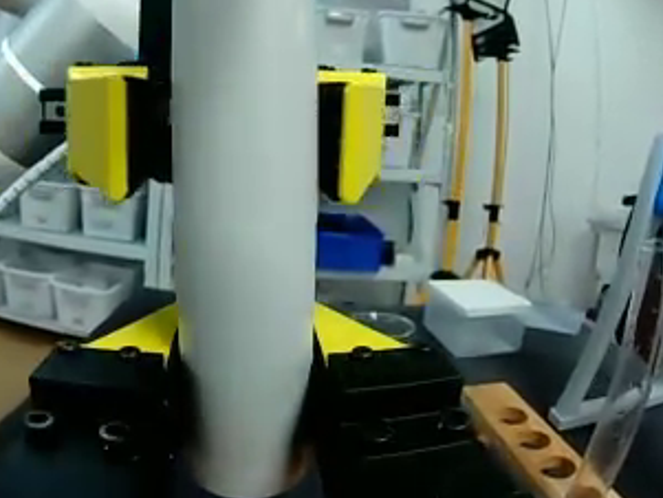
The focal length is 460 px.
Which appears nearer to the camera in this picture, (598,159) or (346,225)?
(346,225)

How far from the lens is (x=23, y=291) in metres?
1.768

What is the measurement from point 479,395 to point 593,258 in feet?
9.301

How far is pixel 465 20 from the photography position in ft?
5.539

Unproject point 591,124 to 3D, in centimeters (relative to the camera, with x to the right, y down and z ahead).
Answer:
(166.1, -66.1, 252.6)

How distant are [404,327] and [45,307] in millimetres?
1918

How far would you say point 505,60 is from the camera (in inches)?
76.06

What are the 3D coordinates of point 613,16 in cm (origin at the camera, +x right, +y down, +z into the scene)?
(198.3, -137.1, 242.9)

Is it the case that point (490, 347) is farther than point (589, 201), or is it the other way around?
point (589, 201)

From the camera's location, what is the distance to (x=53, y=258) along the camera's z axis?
202.0 centimetres

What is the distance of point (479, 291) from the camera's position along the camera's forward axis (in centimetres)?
61.2

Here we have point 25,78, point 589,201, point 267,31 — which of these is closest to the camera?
point 267,31

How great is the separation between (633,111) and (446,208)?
181.6cm

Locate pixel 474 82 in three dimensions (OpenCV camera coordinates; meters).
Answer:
(0.809, -0.859, 2.347)

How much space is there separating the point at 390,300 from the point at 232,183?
238.5cm

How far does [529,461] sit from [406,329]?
226 millimetres

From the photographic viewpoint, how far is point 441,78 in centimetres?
181.4

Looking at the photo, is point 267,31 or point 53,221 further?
point 53,221

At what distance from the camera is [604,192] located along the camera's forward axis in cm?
262.1

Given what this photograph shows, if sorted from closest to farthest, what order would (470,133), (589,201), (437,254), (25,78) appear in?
1. (25,78)
2. (437,254)
3. (470,133)
4. (589,201)

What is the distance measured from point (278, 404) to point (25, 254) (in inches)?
95.12

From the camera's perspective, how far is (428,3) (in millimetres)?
2257

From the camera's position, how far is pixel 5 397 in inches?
52.99
